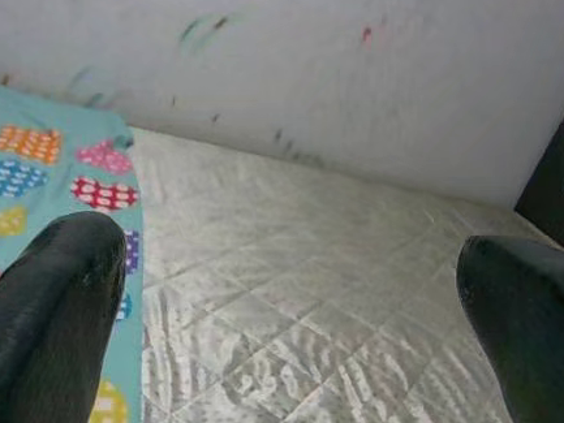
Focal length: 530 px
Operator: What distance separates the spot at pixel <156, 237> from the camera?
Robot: About 90.3 centimeters.
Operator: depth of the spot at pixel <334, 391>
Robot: The depth is 70.6 centimeters.
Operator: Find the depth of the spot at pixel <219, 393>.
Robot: Roughly 63.5 centimeters from the viewpoint.
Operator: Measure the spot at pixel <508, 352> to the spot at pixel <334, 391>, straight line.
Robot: About 65.6 centimeters, straight-line.
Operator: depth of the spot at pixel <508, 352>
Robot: I'd say 8.7 centimeters.
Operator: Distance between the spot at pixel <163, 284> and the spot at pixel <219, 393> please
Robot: Around 21.8 centimeters, point to point.
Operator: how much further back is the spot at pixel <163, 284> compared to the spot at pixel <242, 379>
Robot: It's 12.3 centimeters deeper.
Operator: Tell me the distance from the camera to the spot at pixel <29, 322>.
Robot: Estimated at 6.4 centimeters.
